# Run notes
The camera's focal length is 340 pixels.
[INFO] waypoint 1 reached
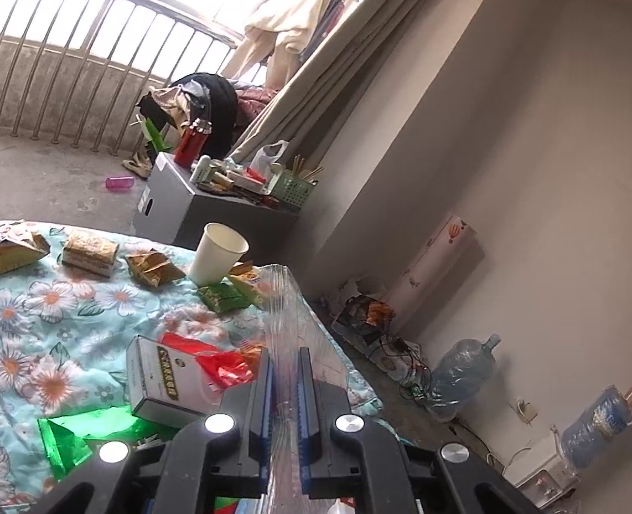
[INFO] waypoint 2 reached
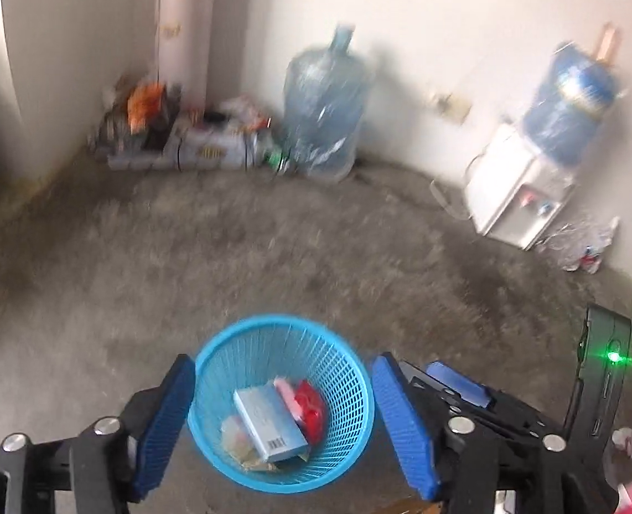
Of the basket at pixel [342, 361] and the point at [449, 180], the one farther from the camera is the point at [449, 180].
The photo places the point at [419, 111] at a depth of 1.11m.
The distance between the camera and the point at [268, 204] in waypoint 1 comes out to 1.35m.
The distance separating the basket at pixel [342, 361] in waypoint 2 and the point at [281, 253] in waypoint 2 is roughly 0.42m.
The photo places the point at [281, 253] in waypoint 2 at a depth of 0.85m.
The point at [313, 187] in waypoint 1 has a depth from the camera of 1.48m.
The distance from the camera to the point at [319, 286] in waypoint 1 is 1.77m.
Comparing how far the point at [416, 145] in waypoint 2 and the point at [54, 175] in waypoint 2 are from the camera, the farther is the point at [416, 145] in waypoint 2.
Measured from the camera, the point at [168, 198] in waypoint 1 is 1.14m away.
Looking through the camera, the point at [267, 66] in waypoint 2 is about 1.07m away.
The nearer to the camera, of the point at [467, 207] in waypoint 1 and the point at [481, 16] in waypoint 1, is the point at [481, 16] in waypoint 1.
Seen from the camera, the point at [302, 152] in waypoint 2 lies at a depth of 1.05m.
